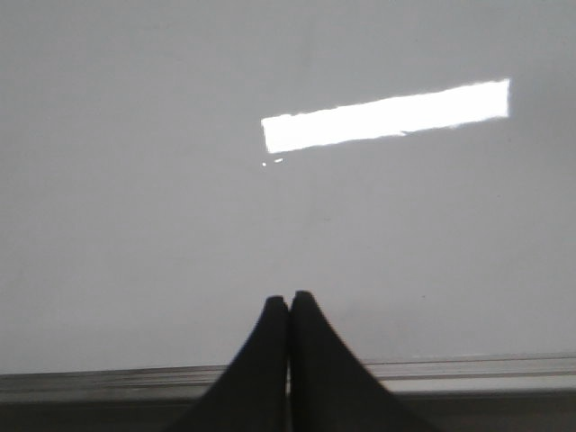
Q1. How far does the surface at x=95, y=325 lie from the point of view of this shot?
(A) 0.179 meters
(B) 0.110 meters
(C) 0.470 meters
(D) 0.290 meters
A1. D

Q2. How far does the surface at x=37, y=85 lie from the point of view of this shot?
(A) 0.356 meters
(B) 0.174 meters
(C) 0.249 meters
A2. A

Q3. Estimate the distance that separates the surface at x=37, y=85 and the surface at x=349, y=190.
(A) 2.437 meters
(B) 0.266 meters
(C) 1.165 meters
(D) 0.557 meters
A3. B

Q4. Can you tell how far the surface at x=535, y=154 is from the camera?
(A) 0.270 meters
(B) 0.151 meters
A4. A

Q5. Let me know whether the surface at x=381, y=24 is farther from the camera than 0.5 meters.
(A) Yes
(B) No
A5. B

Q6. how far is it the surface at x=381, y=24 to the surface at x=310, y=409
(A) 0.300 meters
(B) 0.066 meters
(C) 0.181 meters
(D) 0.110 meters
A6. A

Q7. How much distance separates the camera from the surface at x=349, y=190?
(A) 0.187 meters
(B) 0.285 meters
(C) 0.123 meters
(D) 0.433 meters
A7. B

